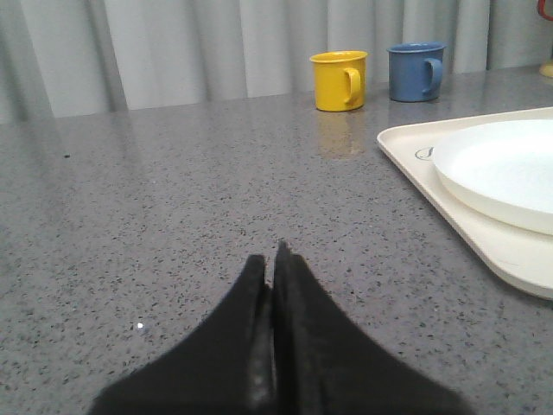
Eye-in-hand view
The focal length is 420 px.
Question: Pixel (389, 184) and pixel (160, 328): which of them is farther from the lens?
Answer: It would be pixel (389, 184).

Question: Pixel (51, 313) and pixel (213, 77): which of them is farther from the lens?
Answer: It would be pixel (213, 77).

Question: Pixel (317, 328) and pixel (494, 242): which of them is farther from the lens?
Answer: It would be pixel (494, 242).

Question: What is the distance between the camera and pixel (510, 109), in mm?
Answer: About 510 millimetres from the camera.

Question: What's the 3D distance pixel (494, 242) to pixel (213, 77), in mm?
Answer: Best guess: 545 millimetres.

